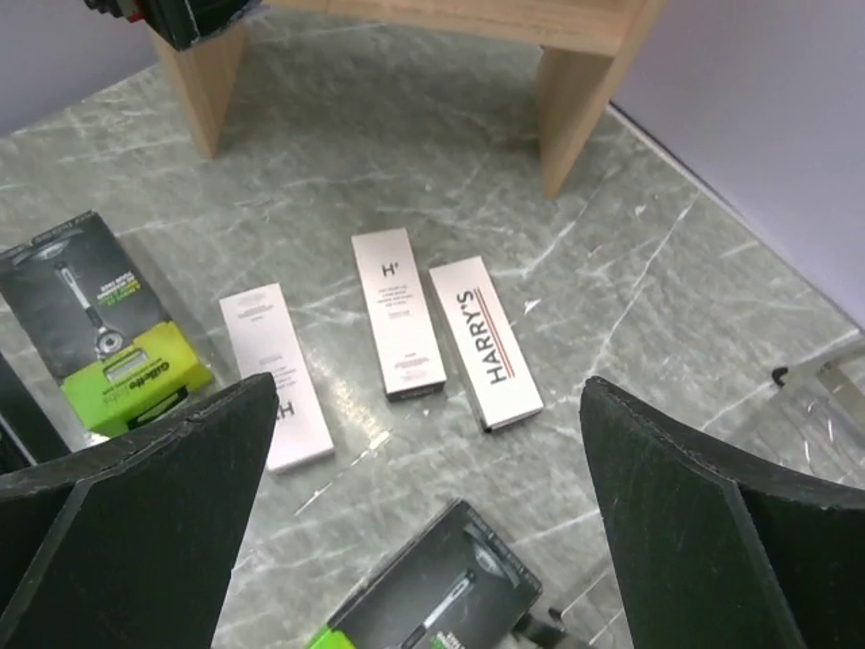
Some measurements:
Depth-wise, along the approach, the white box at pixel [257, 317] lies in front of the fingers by 23.1 centimeters.
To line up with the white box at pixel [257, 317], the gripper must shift left.
